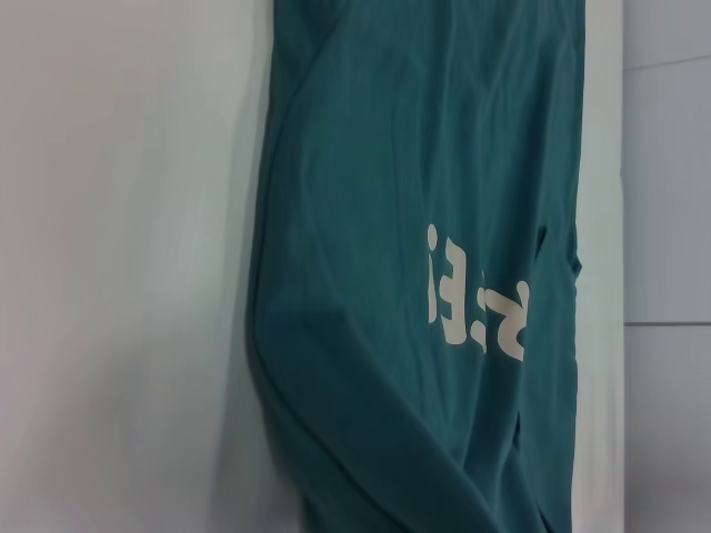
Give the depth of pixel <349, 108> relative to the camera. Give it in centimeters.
25.4 centimeters

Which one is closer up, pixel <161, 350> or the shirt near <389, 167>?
pixel <161, 350>

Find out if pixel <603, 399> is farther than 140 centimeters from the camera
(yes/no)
no

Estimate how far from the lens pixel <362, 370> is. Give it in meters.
0.217 meters

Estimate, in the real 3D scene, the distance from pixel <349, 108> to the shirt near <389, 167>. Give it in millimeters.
41 millimeters

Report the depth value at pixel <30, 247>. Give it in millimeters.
148 millimeters

